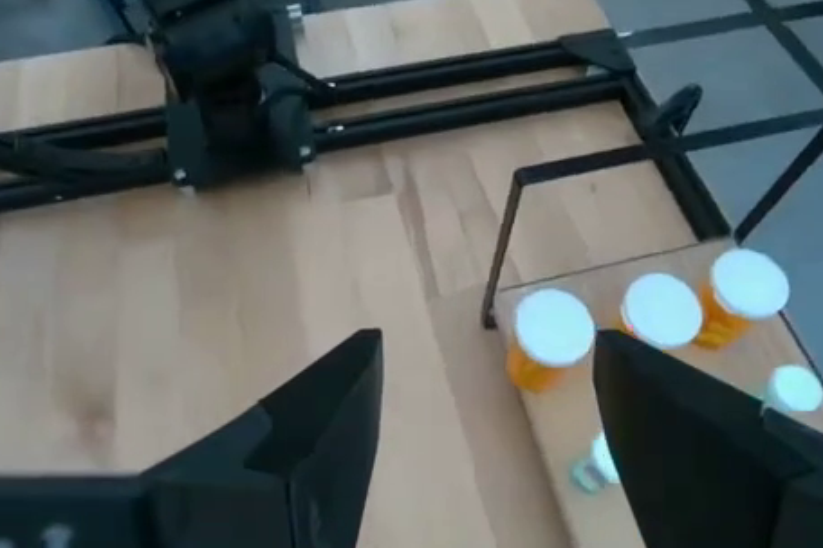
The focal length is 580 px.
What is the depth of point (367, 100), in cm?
56.4
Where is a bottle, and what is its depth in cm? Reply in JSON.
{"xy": [746, 287], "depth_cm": 35.0}
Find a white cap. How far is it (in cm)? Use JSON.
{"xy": [553, 319], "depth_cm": 33.8}
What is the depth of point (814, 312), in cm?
146.9
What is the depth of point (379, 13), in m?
0.634
